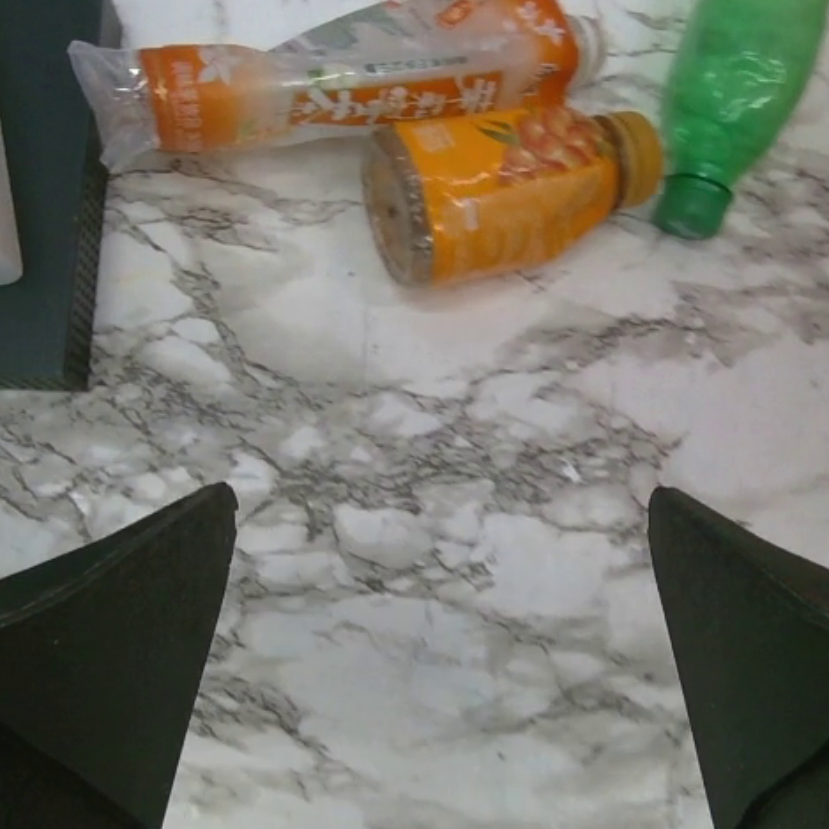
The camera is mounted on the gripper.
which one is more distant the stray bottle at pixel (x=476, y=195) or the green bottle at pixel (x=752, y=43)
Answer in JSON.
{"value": "green bottle"}

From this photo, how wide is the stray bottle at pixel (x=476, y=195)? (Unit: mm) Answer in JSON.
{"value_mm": 59}

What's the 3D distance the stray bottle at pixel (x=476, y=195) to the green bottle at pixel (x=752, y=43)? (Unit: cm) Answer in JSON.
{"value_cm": 14.8}

